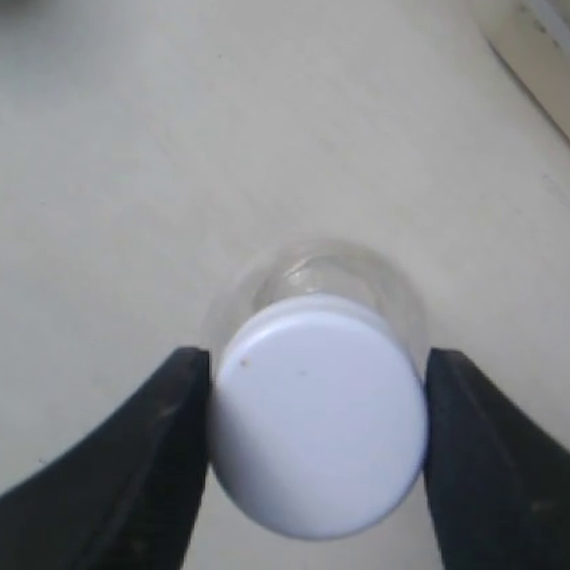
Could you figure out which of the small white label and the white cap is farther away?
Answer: the small white label
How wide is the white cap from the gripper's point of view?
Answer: approximately 3.4cm
